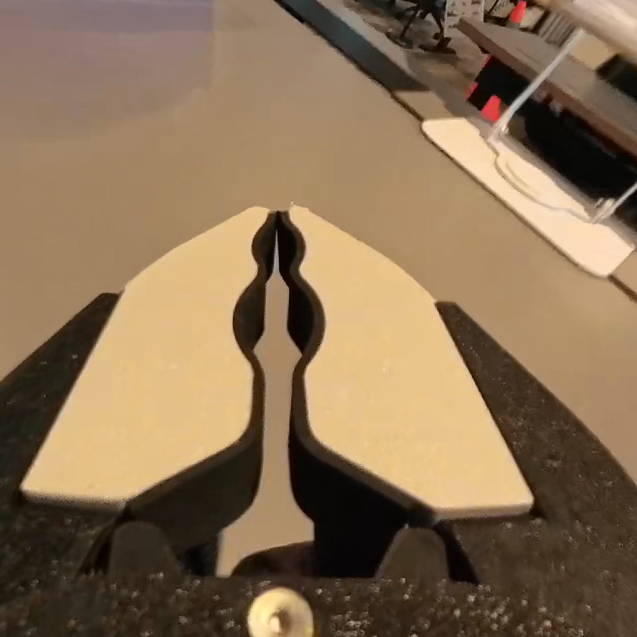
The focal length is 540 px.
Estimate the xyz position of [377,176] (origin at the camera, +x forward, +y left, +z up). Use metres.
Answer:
(0.424, -0.045, 0.119)

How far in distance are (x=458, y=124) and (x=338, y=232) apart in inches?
21.47

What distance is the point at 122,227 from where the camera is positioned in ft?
0.833

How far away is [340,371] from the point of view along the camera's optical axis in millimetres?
81

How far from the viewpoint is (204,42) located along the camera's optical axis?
0.440m

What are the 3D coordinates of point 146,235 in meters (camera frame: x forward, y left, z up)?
(0.259, 0.087, 0.044)

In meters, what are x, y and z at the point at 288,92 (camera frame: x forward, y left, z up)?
(0.450, 0.028, 0.205)

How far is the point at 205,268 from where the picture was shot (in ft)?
0.321

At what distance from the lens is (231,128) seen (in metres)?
0.367

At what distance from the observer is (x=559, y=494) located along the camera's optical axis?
69 mm

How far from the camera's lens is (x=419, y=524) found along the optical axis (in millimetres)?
67

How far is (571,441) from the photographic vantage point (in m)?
0.075

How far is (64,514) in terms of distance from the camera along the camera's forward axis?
6.3 centimetres
